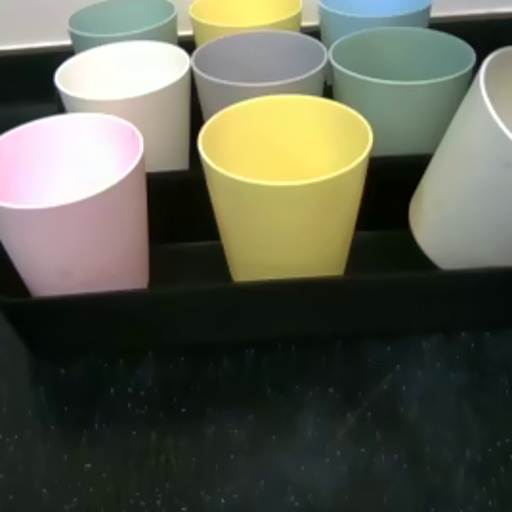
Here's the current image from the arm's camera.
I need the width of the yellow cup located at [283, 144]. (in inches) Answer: That'd be about 2.6in.
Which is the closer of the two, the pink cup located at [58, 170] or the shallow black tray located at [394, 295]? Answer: The shallow black tray, it seems.
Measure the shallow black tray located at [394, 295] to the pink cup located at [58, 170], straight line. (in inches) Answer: Around 6.9in.
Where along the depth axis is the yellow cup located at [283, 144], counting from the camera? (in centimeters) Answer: 31.8cm from the camera.
